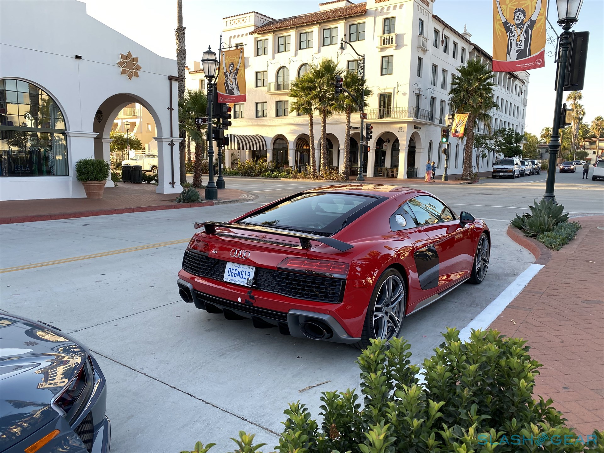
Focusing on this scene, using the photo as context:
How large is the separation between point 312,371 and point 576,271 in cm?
504

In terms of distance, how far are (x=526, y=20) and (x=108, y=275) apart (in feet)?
38.9

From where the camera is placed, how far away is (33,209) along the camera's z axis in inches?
536

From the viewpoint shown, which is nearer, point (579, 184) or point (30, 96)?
point (30, 96)

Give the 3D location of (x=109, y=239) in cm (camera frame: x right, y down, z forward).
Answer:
(-412, 27, 980)

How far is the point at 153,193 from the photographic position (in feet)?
67.9

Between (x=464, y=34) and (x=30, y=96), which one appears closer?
(x=30, y=96)

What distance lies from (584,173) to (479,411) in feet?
177

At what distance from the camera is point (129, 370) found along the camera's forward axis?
3729 mm

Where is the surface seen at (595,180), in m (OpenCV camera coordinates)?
(27.02, -4.21, 42.22)

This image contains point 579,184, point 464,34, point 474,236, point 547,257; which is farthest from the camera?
point 464,34

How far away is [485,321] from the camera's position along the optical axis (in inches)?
193

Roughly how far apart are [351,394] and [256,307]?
199cm

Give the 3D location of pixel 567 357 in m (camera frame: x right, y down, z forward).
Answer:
(2.25, 1.11, 3.89)

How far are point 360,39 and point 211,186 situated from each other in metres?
28.3

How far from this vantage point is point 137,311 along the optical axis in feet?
17.0

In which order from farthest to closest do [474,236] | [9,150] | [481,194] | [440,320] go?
[481,194], [9,150], [474,236], [440,320]

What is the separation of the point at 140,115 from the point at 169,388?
68.1 meters

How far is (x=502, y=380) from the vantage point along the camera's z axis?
2055mm

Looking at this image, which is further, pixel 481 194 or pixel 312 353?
pixel 481 194

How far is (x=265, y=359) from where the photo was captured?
157 inches

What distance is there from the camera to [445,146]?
43.3 meters

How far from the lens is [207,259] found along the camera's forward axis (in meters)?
4.32
